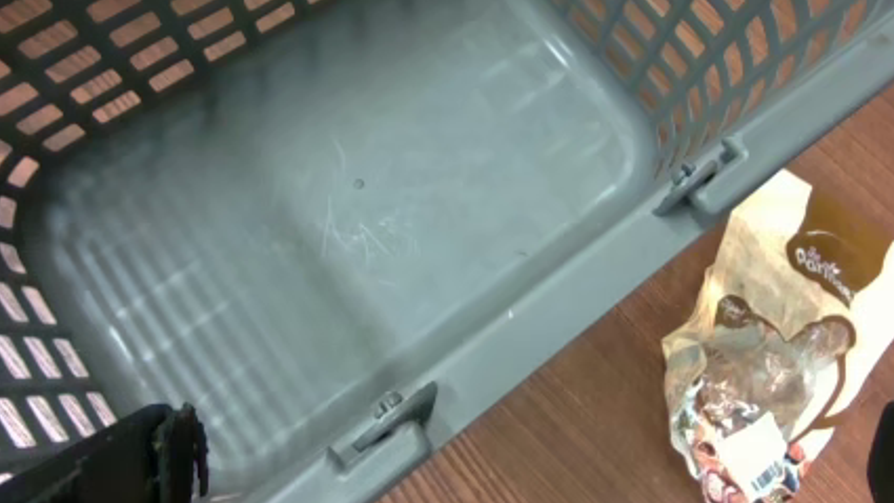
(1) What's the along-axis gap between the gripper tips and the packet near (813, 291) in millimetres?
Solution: 291 mm
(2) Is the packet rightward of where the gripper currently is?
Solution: Yes
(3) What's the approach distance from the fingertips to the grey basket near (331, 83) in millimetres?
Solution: 364 mm
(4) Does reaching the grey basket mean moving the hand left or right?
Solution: Left
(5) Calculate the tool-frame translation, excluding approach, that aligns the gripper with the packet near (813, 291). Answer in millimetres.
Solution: Right by 179 mm; down by 170 mm
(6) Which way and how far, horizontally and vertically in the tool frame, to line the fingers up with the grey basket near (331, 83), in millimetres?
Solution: Left by 131 mm; down by 56 mm
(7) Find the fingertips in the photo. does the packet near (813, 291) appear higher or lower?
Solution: Higher
